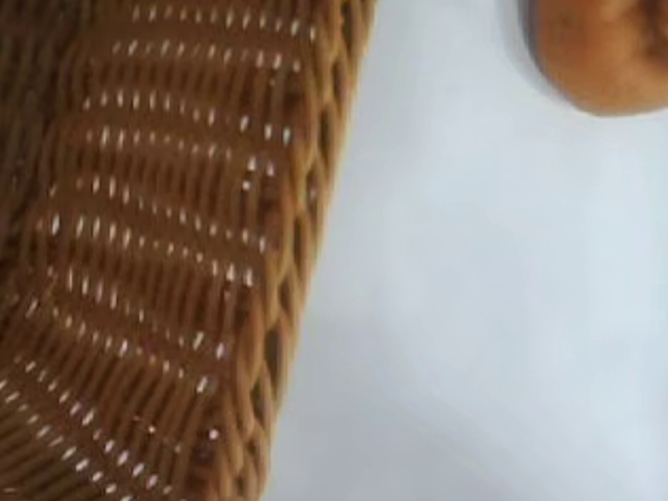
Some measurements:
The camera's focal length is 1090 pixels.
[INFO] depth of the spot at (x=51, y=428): 26.0 centimetres
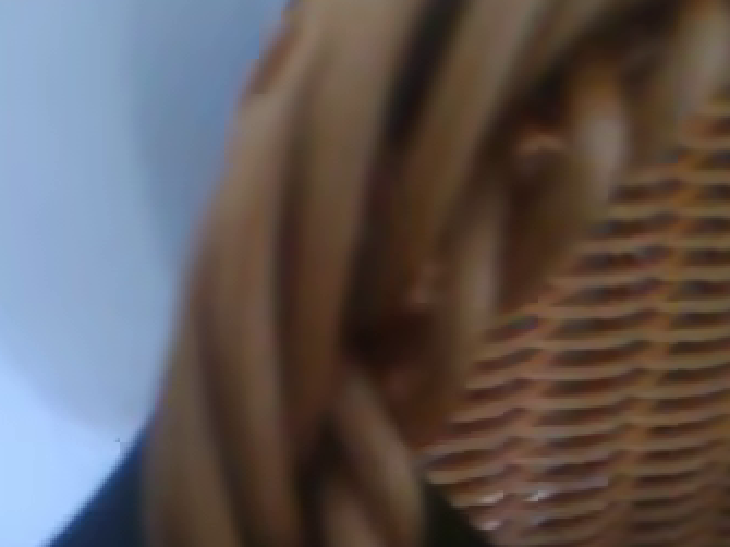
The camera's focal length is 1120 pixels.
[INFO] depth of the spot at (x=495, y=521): 18.8 centimetres
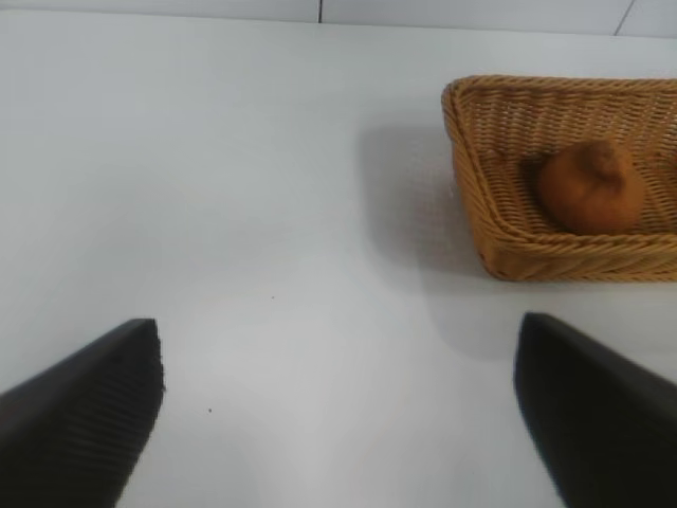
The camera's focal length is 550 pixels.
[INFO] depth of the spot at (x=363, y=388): 38.5 centimetres
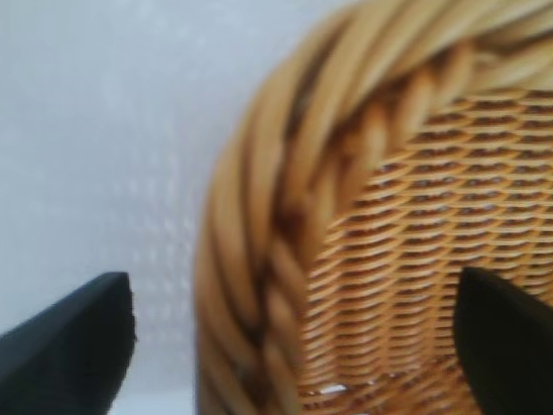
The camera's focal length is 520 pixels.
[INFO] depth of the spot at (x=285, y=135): 15.6 centimetres
